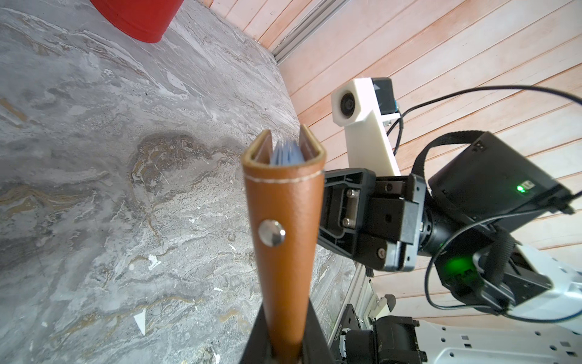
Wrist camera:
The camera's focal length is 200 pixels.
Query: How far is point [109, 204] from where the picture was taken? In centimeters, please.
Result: Its depth is about 19.5 cm.
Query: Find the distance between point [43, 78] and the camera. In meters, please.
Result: That's 0.188 m.
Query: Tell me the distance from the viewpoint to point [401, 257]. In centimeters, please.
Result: Maybe 14.2 cm.
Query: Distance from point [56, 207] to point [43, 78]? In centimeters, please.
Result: 11.7 cm
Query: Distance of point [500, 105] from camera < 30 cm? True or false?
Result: false
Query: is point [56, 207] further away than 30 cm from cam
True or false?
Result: false
